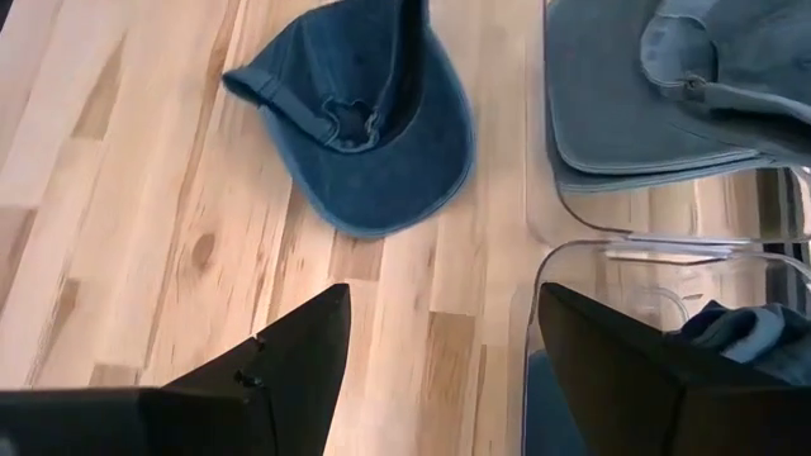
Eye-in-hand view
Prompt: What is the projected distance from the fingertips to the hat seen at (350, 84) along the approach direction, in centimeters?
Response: 30.1

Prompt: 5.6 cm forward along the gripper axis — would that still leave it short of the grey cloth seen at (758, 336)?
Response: Yes

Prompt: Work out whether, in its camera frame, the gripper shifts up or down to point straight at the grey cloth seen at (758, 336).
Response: down

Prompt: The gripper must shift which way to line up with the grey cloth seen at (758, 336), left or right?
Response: right

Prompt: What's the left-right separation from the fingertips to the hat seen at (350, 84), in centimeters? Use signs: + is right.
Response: -6.8

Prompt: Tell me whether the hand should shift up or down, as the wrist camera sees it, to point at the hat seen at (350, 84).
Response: up

